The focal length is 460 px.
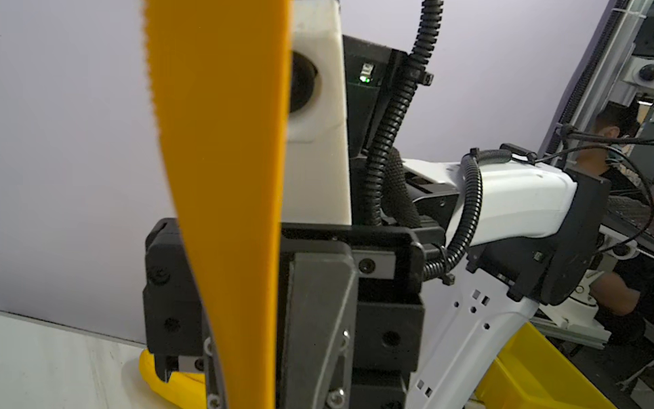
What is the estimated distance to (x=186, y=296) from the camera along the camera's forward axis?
6.43 inches

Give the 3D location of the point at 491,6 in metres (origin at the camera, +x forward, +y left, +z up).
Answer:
(0.698, -0.226, 0.264)

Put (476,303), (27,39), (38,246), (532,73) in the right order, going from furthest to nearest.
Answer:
(532,73)
(38,246)
(27,39)
(476,303)

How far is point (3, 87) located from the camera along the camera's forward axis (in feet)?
1.925

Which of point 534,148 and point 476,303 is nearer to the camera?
point 476,303

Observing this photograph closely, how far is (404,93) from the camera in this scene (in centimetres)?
23.3

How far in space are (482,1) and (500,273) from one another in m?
0.404

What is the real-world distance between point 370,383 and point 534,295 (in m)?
0.326

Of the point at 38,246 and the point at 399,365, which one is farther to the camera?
the point at 38,246

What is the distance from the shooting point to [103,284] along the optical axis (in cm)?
71.3

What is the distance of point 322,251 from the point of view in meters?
0.153

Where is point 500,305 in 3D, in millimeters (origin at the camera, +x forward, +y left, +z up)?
(467, -157, -88)

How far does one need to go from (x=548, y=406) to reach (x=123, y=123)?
2.622 ft

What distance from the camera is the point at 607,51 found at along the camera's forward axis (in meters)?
0.733

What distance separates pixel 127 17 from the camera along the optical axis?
1.949ft

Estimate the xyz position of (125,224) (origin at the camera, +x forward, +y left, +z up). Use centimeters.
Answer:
(68.9, 32.4, -3.0)

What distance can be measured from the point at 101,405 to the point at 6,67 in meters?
0.458

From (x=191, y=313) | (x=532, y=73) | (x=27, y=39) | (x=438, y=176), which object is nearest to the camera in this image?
(x=191, y=313)

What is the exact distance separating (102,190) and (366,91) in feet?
1.880

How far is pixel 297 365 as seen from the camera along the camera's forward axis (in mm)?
124

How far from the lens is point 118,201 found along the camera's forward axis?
674 millimetres

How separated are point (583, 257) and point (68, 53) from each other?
2.120ft

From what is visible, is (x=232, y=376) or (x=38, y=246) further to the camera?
(x=38, y=246)
